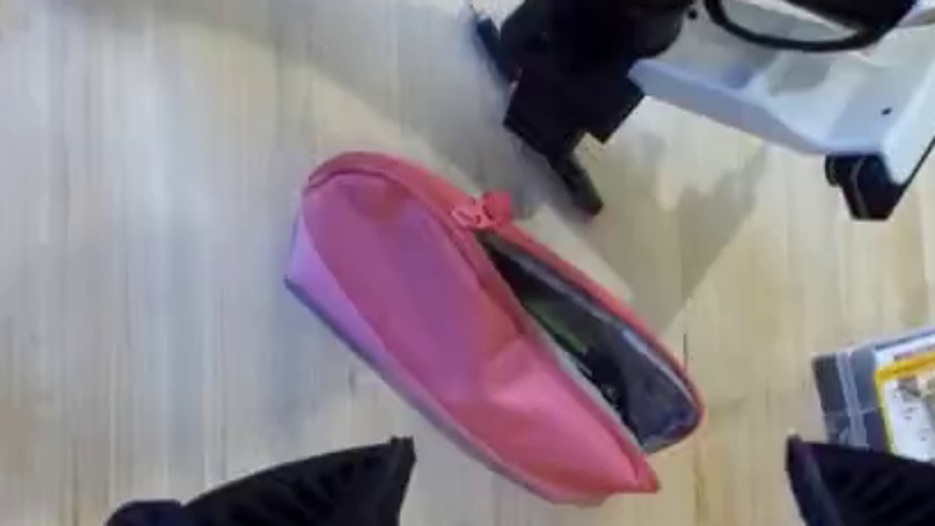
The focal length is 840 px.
1. Can u tell how long the bag @ (499, 339) is
I need it in centimetres.
22.8
